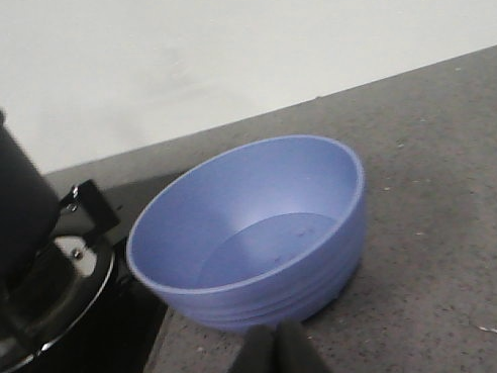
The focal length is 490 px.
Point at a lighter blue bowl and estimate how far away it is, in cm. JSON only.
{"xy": [251, 241], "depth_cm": 35.9}
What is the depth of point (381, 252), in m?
0.33
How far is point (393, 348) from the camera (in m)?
0.27
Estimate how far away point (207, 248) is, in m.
0.35
